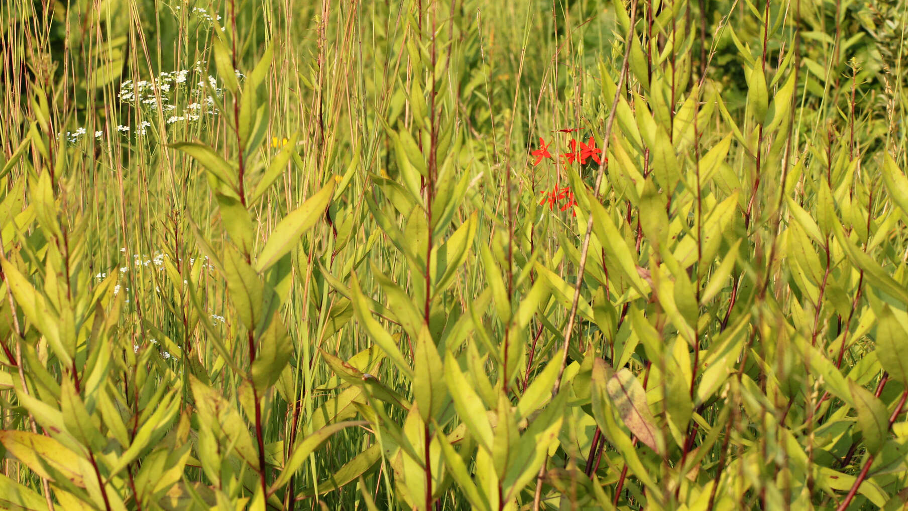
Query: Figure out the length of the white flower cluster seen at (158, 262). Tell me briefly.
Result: Best guess, 9.9cm.
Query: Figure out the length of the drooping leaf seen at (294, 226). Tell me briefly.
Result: Best guess, 8.1cm.
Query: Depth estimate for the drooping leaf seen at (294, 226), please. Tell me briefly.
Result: I'd say 96.6cm.
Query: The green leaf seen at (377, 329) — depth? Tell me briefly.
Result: The green leaf seen at (377, 329) sits about 97.1cm away.
